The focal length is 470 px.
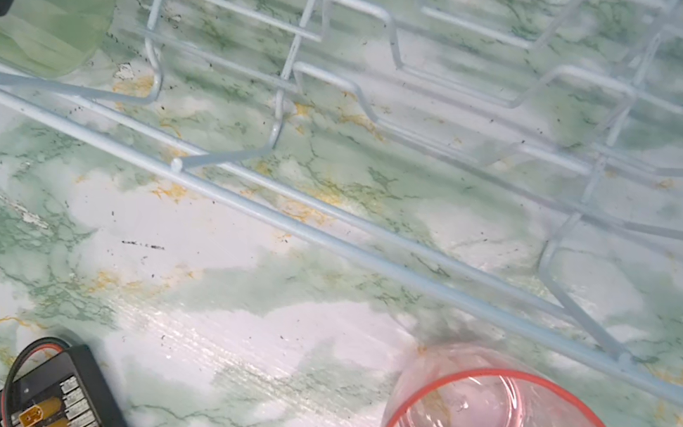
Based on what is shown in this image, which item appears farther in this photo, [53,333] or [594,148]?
[53,333]

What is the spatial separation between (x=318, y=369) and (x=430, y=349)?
61mm

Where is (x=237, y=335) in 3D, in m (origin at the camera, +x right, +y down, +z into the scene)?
(-0.060, 0.066, 0.260)

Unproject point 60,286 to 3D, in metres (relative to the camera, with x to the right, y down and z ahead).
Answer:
(-0.175, 0.043, 0.271)

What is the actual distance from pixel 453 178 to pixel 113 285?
0.202 metres

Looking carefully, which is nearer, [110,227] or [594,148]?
[594,148]

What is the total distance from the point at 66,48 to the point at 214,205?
0.103 m

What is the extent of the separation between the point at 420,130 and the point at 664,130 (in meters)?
0.110

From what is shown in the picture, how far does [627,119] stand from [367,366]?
16.8 centimetres

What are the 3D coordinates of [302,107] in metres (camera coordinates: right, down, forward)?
(-0.022, -0.052, 0.261)

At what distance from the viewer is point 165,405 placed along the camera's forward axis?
0.862ft

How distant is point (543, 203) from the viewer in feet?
0.816

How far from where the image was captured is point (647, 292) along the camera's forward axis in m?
0.243

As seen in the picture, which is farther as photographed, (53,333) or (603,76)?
(53,333)

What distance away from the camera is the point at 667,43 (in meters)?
0.247

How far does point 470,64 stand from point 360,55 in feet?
0.179

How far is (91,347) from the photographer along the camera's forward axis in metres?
0.269

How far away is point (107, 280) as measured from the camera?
26.9 cm

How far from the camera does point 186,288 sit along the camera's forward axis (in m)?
0.264

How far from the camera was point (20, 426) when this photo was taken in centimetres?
24.9

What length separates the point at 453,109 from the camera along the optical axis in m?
0.254
